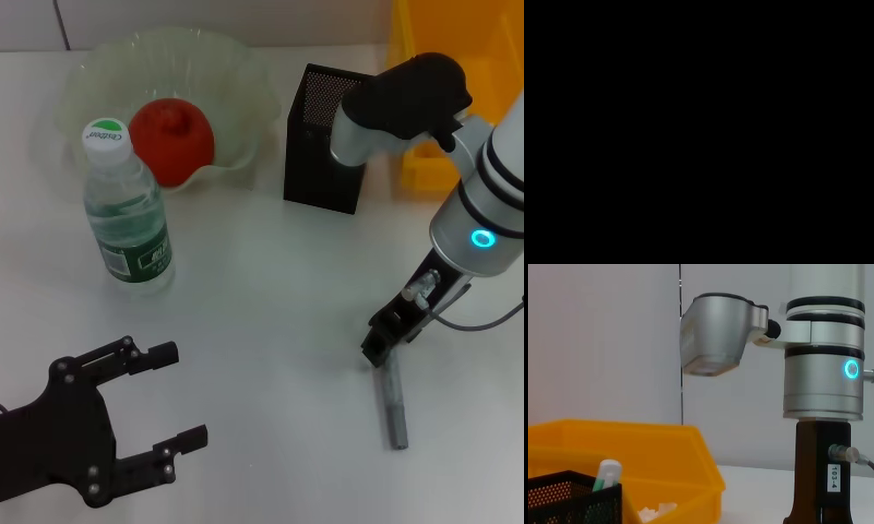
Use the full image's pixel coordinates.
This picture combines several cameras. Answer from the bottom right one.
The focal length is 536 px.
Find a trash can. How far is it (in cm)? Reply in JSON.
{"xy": [638, 471], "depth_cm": 59.1}
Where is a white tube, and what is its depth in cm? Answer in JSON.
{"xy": [607, 473], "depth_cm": 38.6}
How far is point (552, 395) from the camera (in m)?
0.658
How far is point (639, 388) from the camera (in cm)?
82.4
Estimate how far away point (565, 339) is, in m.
0.678
